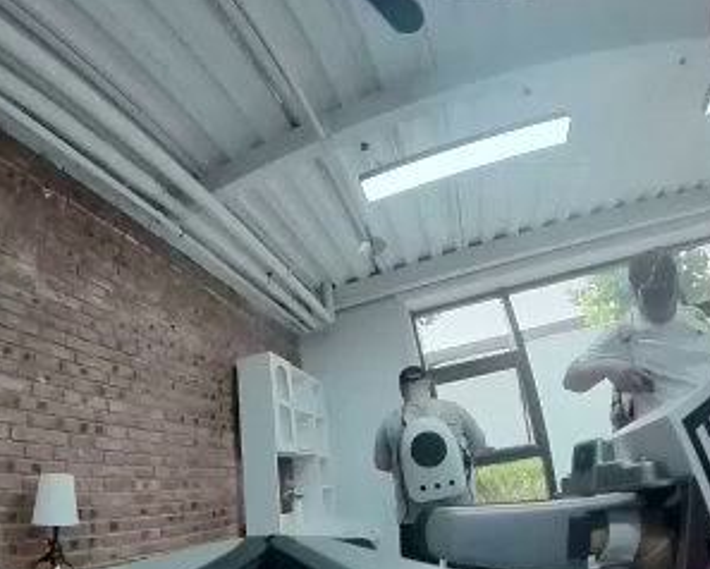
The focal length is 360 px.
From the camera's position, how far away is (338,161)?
2.140 meters

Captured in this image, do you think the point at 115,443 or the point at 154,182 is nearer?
the point at 115,443

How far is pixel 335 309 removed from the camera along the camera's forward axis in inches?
142.36

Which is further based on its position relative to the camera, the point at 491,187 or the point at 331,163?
the point at 491,187

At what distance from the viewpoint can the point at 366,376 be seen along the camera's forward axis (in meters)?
3.271

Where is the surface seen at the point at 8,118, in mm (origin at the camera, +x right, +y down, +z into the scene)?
(-1418, -838, 1106)

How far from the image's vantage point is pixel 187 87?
1.684 meters

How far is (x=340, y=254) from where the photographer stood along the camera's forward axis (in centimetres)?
326.4

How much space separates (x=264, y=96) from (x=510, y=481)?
335.6 centimetres

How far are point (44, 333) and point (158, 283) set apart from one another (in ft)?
2.726

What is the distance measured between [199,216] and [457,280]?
240.4 cm

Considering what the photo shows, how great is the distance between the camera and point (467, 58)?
1895mm

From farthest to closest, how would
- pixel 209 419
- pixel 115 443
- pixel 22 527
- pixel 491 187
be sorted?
pixel 491 187
pixel 209 419
pixel 115 443
pixel 22 527

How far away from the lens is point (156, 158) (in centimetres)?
152.8

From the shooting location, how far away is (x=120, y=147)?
1.639 meters

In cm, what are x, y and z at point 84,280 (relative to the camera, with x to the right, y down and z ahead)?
(-120.2, -6.9, 135.7)

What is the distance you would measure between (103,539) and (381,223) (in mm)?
2784

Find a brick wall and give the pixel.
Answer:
[8, 405]
